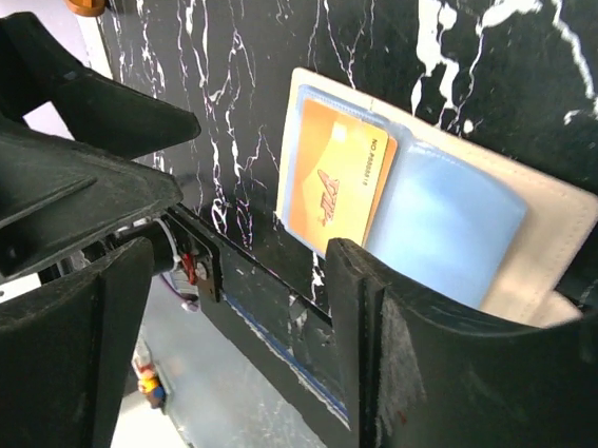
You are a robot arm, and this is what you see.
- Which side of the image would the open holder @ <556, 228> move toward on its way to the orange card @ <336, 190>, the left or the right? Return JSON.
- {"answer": "left"}
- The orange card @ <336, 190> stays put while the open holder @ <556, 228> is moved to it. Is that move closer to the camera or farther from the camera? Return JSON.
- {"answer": "farther"}
